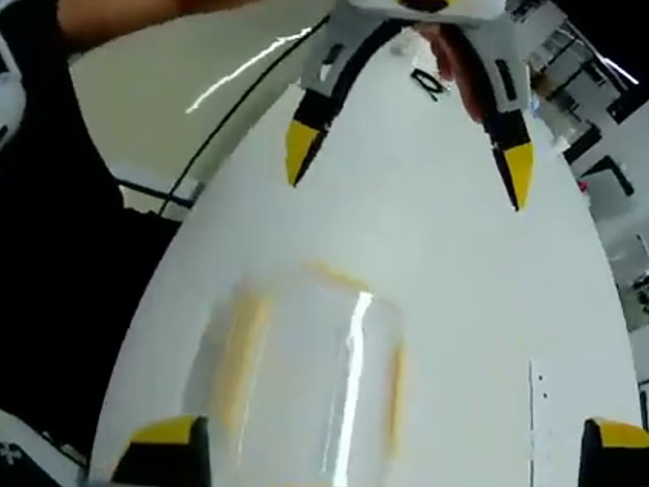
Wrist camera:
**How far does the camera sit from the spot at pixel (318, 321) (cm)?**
About 36.1 cm.

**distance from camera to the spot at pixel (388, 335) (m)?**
About 0.381 m.

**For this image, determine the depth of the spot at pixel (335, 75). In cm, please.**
About 17.6 cm.

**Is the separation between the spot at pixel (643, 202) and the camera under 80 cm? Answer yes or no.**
No.

